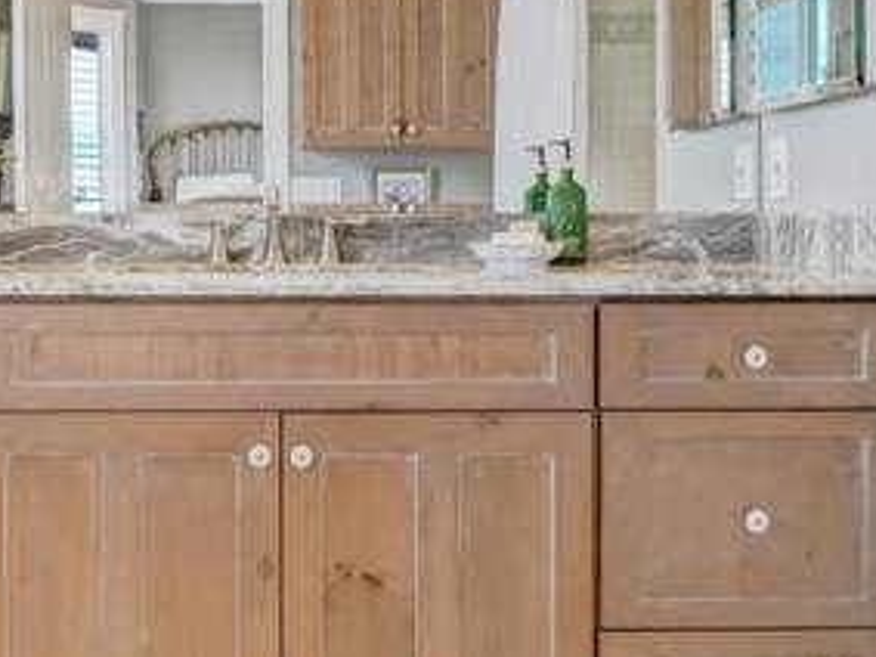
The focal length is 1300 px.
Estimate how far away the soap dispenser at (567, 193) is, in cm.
235.9
